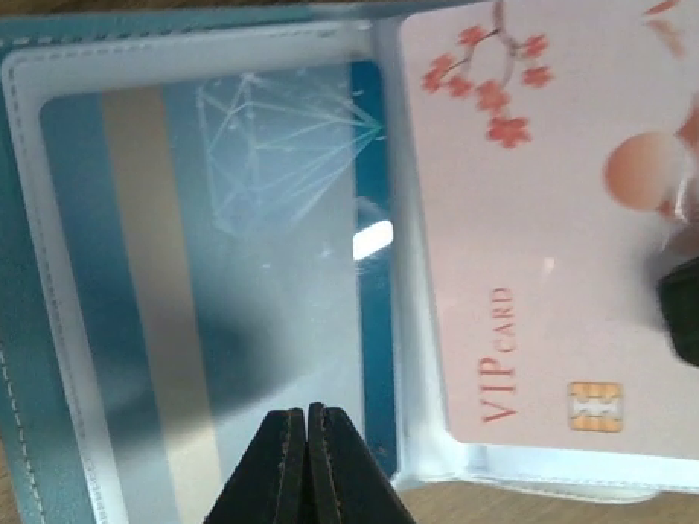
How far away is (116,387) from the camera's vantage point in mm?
98

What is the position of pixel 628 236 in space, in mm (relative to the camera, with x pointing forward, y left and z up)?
(101, -45, 4)

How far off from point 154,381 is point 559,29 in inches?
3.36

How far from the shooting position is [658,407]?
11.0cm

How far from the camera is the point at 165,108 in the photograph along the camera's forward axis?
0.09 meters

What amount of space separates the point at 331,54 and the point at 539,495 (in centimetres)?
12.8

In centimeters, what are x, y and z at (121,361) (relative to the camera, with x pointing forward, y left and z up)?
(9.7, 3.8, -1.6)

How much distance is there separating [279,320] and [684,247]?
6.8cm

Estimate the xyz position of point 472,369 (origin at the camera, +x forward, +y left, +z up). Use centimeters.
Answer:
(11.2, -2.2, -1.9)

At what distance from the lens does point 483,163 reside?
10.0 cm

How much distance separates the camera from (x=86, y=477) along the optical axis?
101 mm

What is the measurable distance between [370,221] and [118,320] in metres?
0.05

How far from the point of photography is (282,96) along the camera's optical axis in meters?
0.10

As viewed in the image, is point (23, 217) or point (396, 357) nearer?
point (23, 217)

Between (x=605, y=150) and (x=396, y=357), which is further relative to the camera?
(x=396, y=357)

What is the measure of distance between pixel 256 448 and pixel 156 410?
33 millimetres

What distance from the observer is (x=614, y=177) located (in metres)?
0.10

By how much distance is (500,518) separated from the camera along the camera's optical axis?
0.16 m

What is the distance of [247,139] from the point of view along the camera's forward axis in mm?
95
